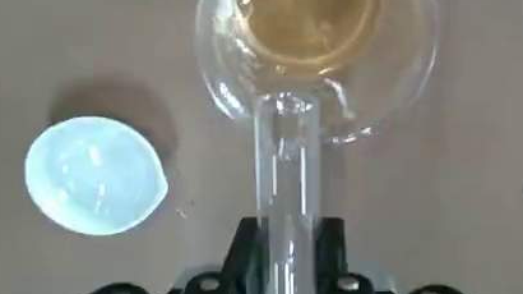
estimated depth of the small white cap @ (95, 174) = 251 millimeters
the small white cap @ (95, 174) aperture needed = 67 millimeters
